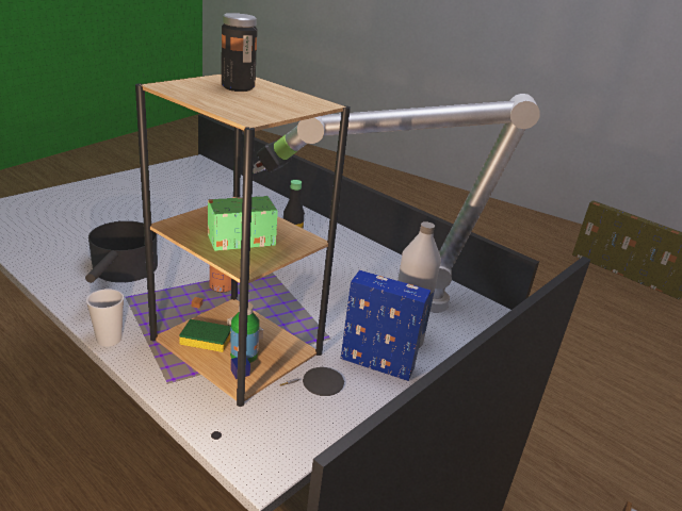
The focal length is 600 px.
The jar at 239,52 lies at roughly 1.08 m from the camera.
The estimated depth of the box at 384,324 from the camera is 1.29 m.
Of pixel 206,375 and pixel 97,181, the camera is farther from pixel 97,181.
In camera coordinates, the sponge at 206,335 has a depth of 1.34 m.
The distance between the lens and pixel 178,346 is 1.34 m.
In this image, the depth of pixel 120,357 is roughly 1.30 m.
